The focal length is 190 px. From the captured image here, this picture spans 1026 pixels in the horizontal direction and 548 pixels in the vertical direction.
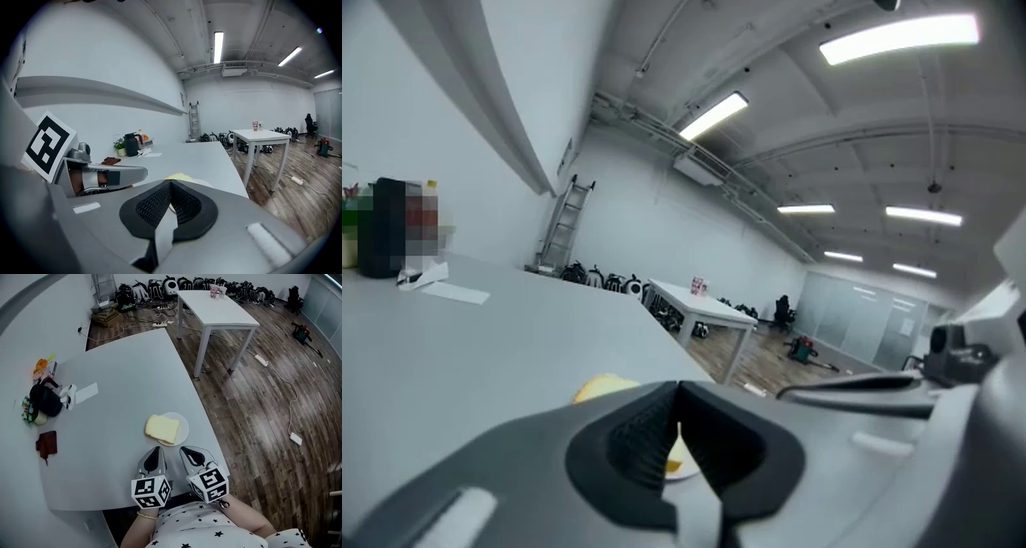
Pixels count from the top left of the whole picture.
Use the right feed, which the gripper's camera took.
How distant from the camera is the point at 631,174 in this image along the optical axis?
3.369 meters

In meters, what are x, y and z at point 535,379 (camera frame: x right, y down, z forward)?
(-0.205, 0.146, 0.207)

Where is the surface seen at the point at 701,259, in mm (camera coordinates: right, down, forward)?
(389, -332, 4321)

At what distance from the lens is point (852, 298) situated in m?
4.733

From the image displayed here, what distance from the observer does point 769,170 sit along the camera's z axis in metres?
3.700

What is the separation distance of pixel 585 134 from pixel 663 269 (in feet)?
9.687

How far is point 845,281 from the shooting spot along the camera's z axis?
5001 millimetres

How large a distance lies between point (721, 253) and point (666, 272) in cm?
147.3

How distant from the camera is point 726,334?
3289 millimetres

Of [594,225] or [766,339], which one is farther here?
[766,339]

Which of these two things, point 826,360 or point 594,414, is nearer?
point 594,414

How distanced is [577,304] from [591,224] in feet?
10.099

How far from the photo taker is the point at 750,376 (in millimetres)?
2083

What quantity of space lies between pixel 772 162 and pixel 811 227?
3252 mm

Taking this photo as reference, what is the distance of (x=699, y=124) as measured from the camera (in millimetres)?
2174

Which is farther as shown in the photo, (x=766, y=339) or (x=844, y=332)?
(x=844, y=332)

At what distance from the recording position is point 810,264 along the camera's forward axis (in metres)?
5.907
